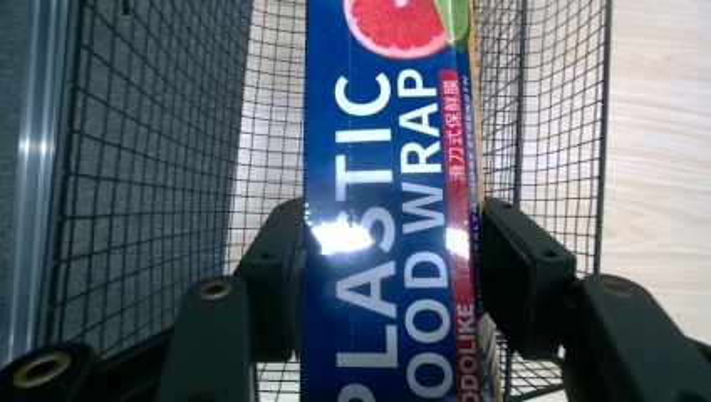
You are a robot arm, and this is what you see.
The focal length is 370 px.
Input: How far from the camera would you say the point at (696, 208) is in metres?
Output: 0.363 m.
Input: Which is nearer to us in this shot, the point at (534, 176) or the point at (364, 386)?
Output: The point at (364, 386).
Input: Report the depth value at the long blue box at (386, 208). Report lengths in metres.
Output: 0.085 m.
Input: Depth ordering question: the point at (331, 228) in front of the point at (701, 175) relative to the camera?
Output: Yes.
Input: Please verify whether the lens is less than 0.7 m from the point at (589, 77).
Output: Yes.
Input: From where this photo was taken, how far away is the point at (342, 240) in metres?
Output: 0.084 m.
